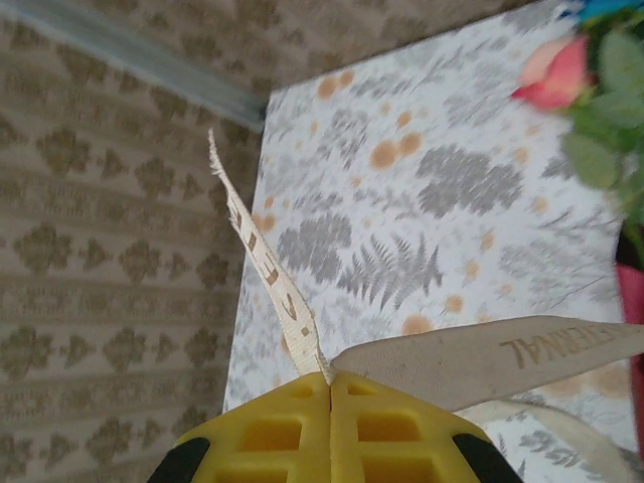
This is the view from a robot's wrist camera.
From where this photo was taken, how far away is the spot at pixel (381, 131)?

0.548 m

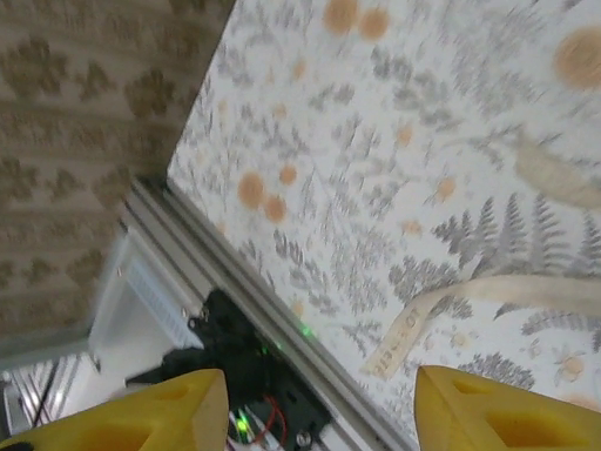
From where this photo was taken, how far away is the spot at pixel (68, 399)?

0.796 m

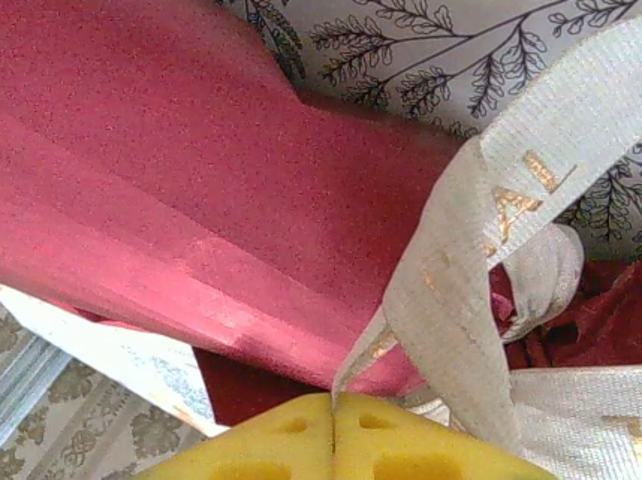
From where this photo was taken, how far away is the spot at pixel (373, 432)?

0.077 m

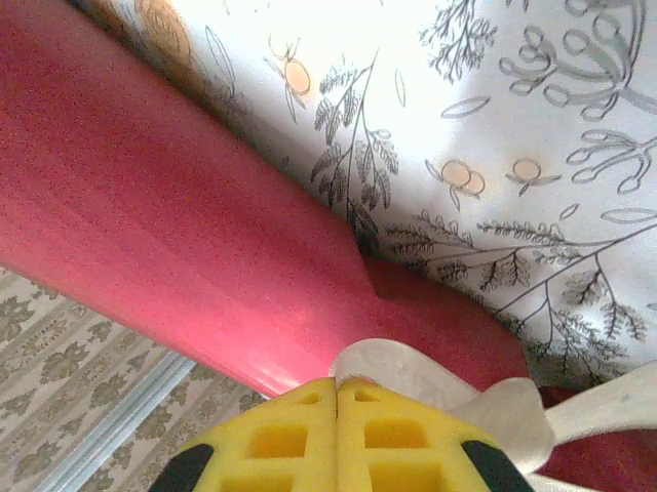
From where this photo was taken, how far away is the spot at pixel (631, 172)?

0.089 m

